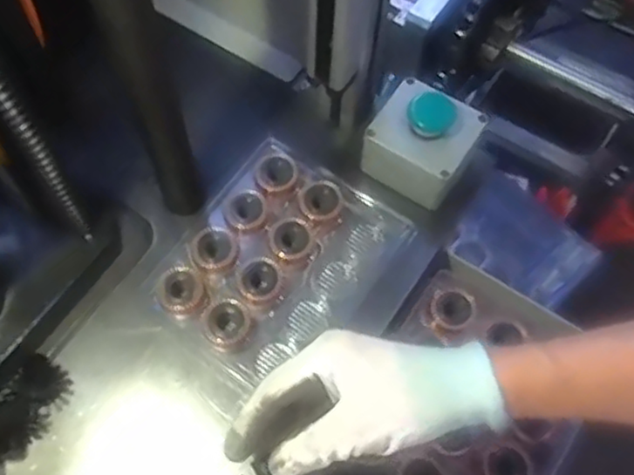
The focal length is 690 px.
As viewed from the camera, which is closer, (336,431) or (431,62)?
(336,431)

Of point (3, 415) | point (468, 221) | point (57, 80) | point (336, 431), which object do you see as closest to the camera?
point (336, 431)

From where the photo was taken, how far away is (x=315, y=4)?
1.585 feet

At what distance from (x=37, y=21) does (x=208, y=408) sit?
0.344 meters

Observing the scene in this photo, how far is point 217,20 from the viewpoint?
2.206ft

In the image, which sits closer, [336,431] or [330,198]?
[336,431]

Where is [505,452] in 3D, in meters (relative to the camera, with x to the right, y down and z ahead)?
(0.144, 0.167, 0.551)

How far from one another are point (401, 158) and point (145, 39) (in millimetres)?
240

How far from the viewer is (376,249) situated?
1.919ft

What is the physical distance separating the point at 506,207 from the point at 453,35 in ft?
1.056

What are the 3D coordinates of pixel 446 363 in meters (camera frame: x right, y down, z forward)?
(0.073, 0.072, 0.401)

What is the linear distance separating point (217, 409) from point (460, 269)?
241 millimetres

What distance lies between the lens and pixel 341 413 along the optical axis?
39.4 centimetres

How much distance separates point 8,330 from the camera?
0.516 meters

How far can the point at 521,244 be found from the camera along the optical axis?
916 mm

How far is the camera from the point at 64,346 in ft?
1.792

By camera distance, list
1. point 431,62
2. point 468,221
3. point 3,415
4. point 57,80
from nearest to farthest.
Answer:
point 3,415 < point 57,80 < point 431,62 < point 468,221

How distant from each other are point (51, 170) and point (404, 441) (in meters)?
0.295

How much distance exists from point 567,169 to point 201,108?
899 millimetres

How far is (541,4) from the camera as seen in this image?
0.914 metres

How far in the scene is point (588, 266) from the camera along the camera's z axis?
2.985 ft

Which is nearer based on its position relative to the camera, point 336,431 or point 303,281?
point 336,431

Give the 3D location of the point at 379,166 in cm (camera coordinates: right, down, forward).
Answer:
(5.2, -6.1, 58.6)
